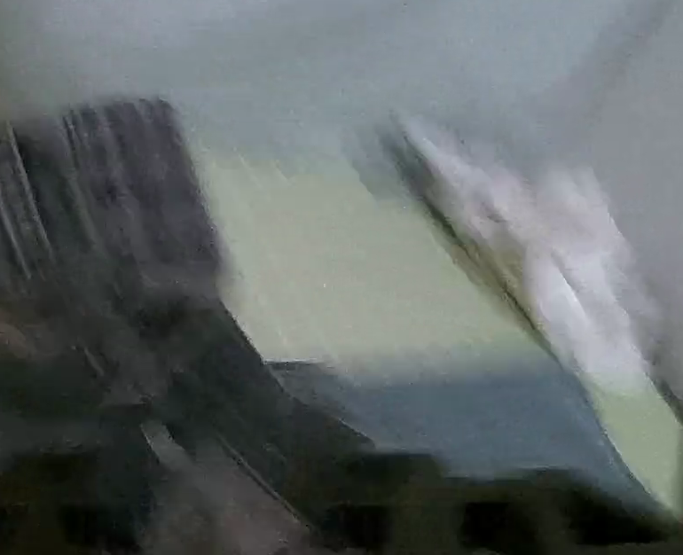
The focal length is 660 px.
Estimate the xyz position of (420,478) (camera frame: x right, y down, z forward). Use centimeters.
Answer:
(1.2, 3.0, 9.5)

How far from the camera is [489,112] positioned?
0.806 m

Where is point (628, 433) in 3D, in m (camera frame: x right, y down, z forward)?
(0.327, 0.174, 0.680)

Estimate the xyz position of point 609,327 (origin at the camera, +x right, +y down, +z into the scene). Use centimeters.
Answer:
(31.1, 5.9, 71.6)

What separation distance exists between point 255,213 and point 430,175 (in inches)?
11.54

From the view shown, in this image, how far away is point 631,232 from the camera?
92.5 cm

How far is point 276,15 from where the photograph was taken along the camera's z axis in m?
0.505

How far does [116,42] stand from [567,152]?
0.732 metres

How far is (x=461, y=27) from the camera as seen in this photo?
64.3 centimetres

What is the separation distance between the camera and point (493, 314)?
66.6 centimetres

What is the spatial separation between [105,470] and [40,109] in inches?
18.12

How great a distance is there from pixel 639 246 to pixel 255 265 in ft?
2.197

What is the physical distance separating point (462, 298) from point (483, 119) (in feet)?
0.920

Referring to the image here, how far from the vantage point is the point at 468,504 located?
0.088 metres

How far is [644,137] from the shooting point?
0.883 meters

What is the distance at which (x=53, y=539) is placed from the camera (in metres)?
0.069

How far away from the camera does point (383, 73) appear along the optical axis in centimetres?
64.6
